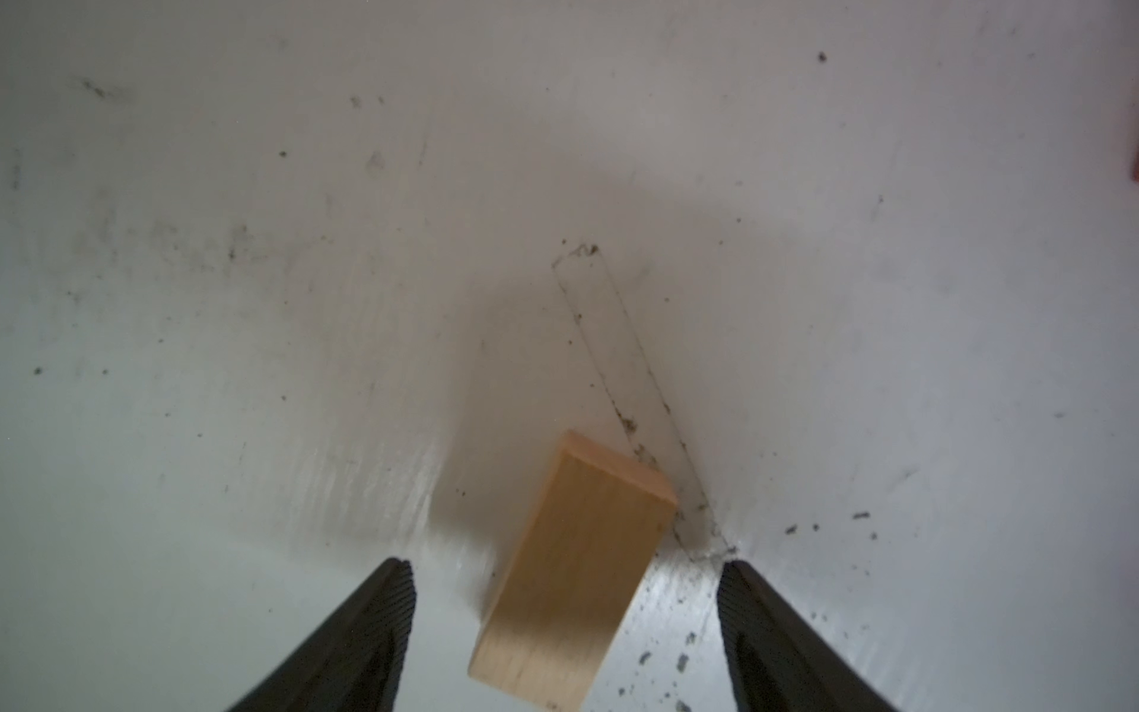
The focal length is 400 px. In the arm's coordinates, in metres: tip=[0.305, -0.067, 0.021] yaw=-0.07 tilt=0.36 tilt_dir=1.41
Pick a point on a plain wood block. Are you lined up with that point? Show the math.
Plain wood block: pixel (603, 512)
Going straight down, the gripper lands at: (568, 578)
Offset right in the picture ≈ 0.008 m
Offset up in the picture ≈ 0.019 m
Picture right, in the arm's axes = (cos(yaw), sin(yaw)) = (cos(-0.07), sin(-0.07)) = (0.998, -0.070)
Picture up, in the arm's axes = (-sin(yaw), cos(yaw)) = (0.070, 0.998)
Move = offset right * picture right + offset up * picture up = 0.008 * (0.998, -0.070) + 0.019 * (0.070, 0.998) = (0.009, 0.018) m
New position = tip + move = (0.305, -0.067) + (0.009, 0.018) = (0.314, -0.049) m
Length of the move = sqrt(0.009^2 + 0.018^2) = 0.02012 m
Lined up (within 0.02 m)? 0.02012 >= 0.02, so no
